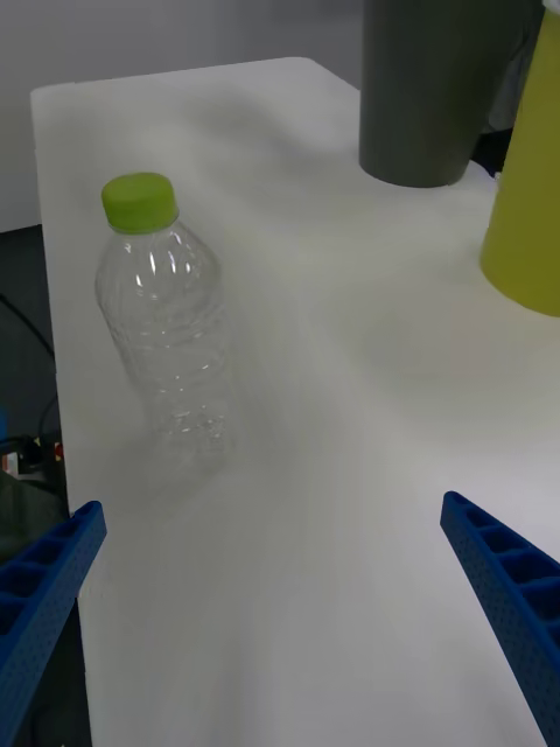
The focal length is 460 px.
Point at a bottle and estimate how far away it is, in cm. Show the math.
Location: (169, 340)
Endpoints: (115, 343), (219, 302)
Span in the image = √((219 - 115)² + (343 - 302)²) = 112 px
Actual span ≈ 5.8 cm
Distance from the camera = focal length × actual span / span in the image = 460 × 5.8 / 112 = 23.8 cm
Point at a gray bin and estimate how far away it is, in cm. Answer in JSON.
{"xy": [426, 95], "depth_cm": 53.2}
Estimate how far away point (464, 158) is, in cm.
60.7
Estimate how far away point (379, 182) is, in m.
0.635
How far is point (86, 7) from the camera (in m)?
1.484
